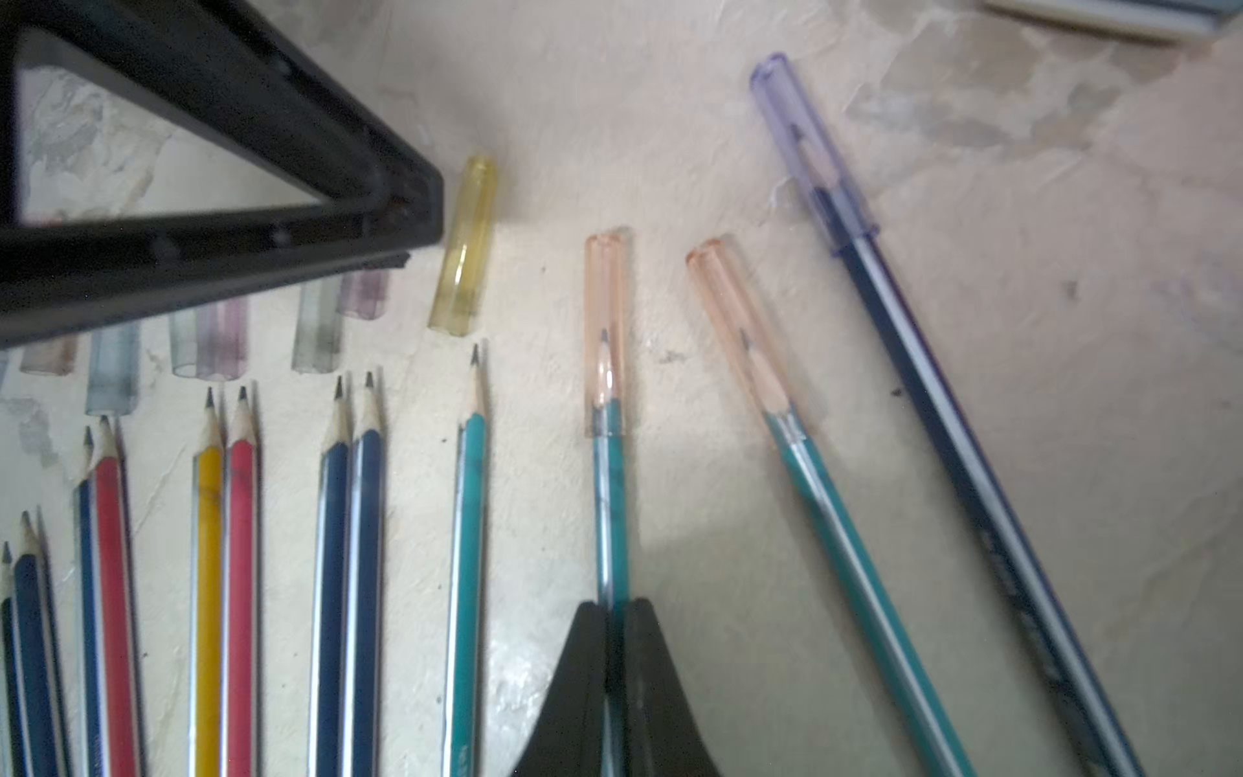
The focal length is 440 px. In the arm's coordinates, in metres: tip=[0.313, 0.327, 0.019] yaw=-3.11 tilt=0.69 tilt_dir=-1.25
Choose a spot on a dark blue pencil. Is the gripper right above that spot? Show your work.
Dark blue pencil: at (360, 740)
Where the gripper would land: (624, 623)
Gap right in the picture ≈ -0.067 m
Gap up in the picture ≈ -0.029 m
Picture right, in the arm's axes = (cos(yaw), sin(yaw)) = (cos(-3.11), sin(-3.11)) = (-1.000, -0.032)
Picture up, in the arm's axes = (-sin(yaw), cos(yaw)) = (0.032, -1.000)
Move = gap right · picture right + gap up · picture up = -0.067 · (-1.000, -0.032) + (-0.029) · (0.032, -1.000) = (0.066, 0.031) m
Target = tip + move = (0.313, 0.327) + (0.066, 0.031) = (0.379, 0.358) m
Length of the move = √(0.066² + 0.031²) = 0.073 m
Lined up (within 0.02 m)? 0.073 ≥ 0.02, so no
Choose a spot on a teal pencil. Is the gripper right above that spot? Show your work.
Teal pencil: at (472, 430)
Where the gripper would land: (624, 623)
Gap right in the picture ≈ -0.038 m
Gap up in the picture ≈ 0.043 m
Picture right, in the arm's axes = (cos(yaw), sin(yaw)) = (cos(-3.11), sin(-3.11)) = (-1.000, -0.032)
Picture up, in the arm's axes = (-sin(yaw), cos(yaw)) = (0.032, -1.000)
Move = gap right · picture right + gap up · picture up = -0.038 · (-1.000, -0.032) + 0.043 · (0.032, -1.000) = (0.039, -0.042) m
Target = tip + move = (0.313, 0.327) + (0.039, -0.042) = (0.352, 0.285) m
Length of the move = √(0.039² + (-0.042)²) = 0.057 m
Lined up (within 0.02 m)? 0.057 ≥ 0.02, so no
